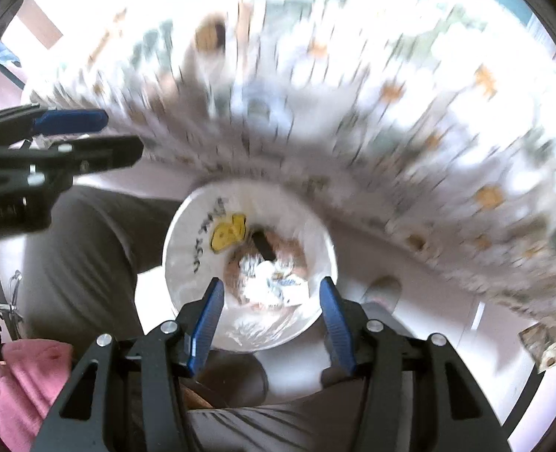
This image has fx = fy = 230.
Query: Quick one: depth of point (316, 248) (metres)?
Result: It's roughly 0.355 m from the lens.
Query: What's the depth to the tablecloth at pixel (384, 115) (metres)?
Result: Roughly 0.109 m from the viewpoint.
